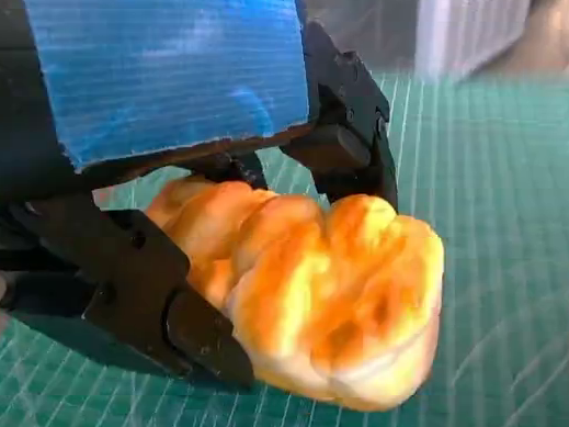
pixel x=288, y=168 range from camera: 24.2 cm
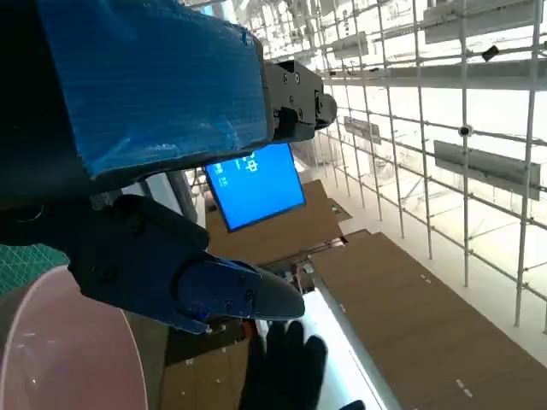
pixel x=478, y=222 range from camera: 291.3 cm
